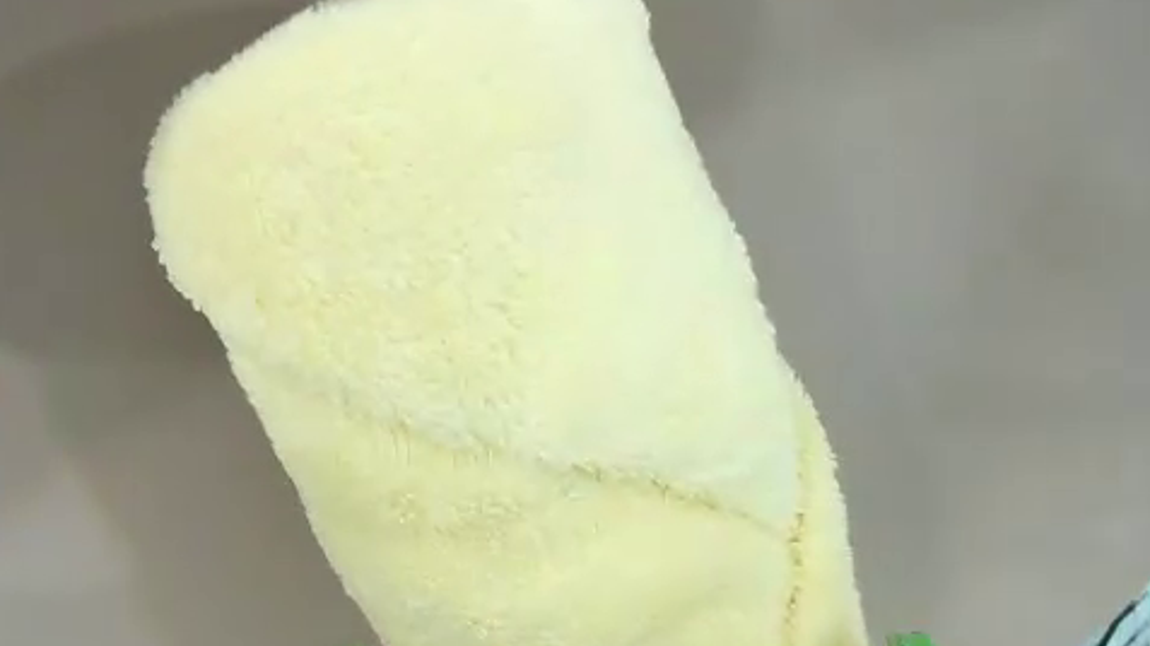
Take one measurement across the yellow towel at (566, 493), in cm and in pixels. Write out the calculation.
Actual size ≈ 7.7 cm
Edge pixels: (344, 587), (804, 393)
Apparent size = √((804 − 344)² + (587 − 393)²) = 499 px
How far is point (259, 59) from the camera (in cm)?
9.5
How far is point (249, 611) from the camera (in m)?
0.16
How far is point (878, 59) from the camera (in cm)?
20.4
